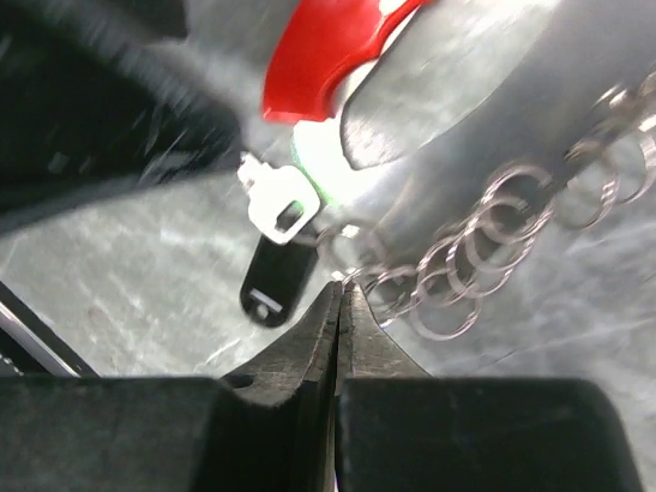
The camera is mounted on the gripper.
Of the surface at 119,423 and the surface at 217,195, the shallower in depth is the surface at 119,423.
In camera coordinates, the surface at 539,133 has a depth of 13.2 cm.
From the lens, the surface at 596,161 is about 12.9 cm away.
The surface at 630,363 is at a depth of 14.4 cm.
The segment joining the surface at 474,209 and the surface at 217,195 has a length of 9.3 cm.
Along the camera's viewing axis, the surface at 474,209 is 14.6 cm out.
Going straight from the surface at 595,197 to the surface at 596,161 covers 1.1 cm.
